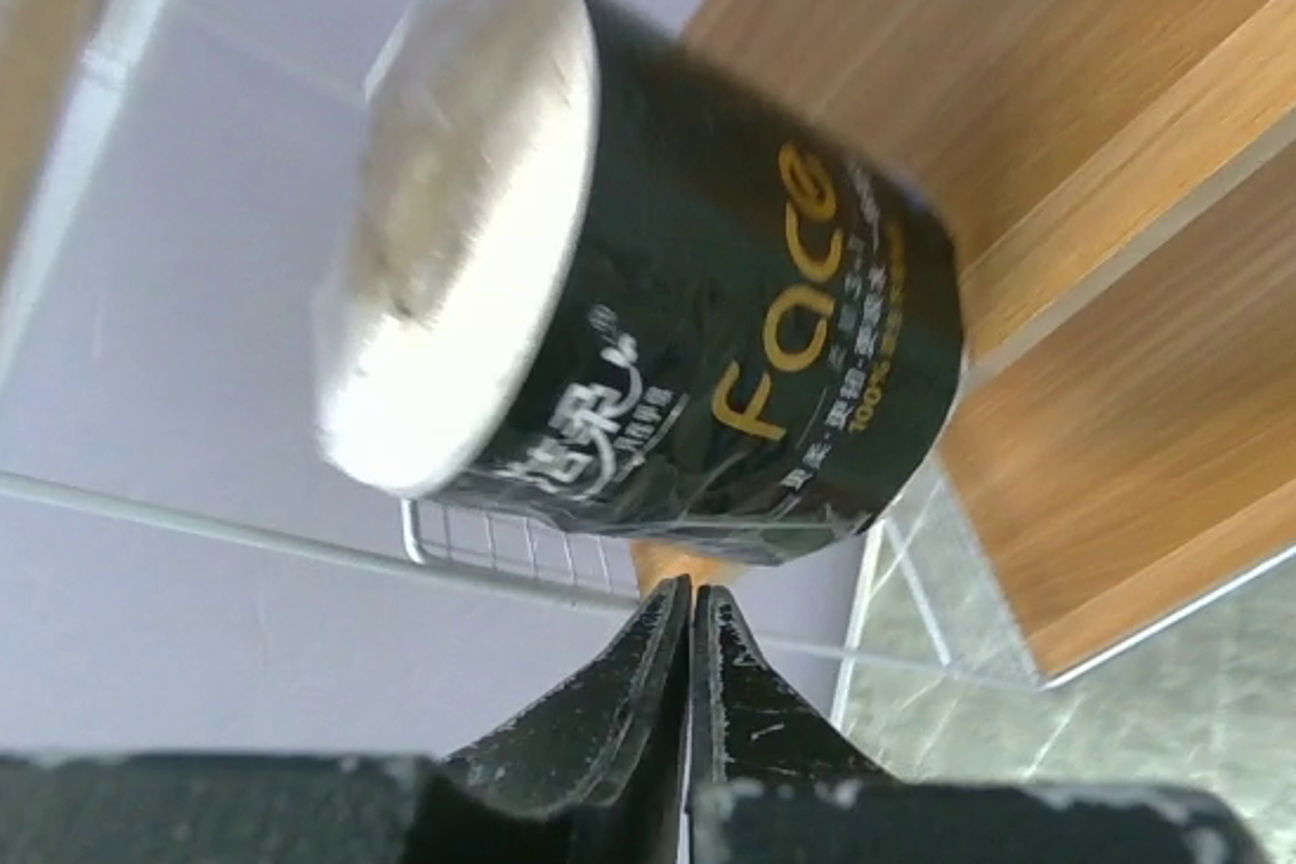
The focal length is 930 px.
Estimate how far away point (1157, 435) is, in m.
0.41
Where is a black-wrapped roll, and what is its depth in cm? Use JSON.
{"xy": [664, 319], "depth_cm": 15.0}
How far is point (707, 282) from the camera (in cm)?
15.3
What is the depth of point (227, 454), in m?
0.33
